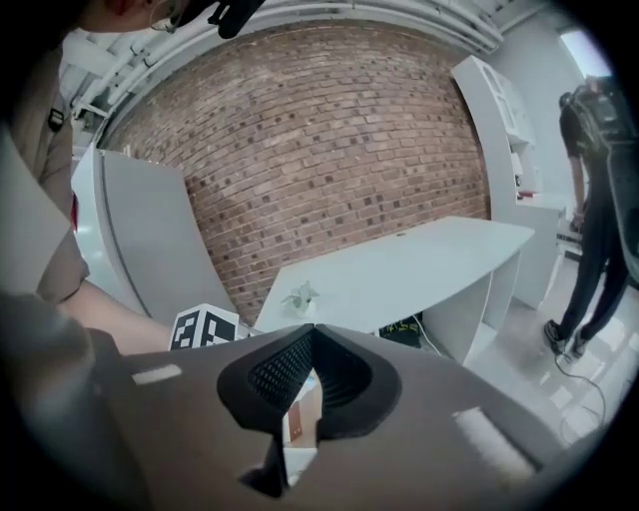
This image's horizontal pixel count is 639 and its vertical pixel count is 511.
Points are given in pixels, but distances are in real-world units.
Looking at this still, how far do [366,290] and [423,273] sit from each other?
7.51 inches

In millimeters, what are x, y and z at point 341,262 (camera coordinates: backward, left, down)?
(-694, -114, 49)

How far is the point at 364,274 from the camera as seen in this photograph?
0.526 meters

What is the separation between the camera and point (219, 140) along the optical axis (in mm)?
659

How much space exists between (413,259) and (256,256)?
80.7 centimetres

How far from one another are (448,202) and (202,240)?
1.599 metres

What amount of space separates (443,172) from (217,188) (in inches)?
56.60

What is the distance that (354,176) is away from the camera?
768mm

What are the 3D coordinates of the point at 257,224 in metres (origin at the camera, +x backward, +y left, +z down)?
(-0.810, 0.340, -0.160)

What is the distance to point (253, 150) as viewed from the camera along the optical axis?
69.7cm

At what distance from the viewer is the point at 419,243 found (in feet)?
2.053

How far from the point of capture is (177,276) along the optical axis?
51.5 cm

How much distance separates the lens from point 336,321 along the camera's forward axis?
34.8cm

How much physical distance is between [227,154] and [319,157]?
1.713 feet

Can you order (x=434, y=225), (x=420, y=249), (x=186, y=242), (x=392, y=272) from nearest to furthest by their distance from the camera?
(x=392, y=272) → (x=420, y=249) → (x=186, y=242) → (x=434, y=225)

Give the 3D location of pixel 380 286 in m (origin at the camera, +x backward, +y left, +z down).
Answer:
(-0.429, -0.191, 0.104)

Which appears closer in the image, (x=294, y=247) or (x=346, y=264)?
(x=346, y=264)

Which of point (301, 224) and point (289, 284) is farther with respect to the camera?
point (301, 224)

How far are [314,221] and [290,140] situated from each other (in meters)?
0.467

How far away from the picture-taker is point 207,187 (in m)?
0.731

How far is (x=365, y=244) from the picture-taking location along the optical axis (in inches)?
33.11

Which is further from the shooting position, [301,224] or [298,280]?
[301,224]

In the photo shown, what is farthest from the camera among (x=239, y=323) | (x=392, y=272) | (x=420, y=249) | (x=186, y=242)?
(x=186, y=242)
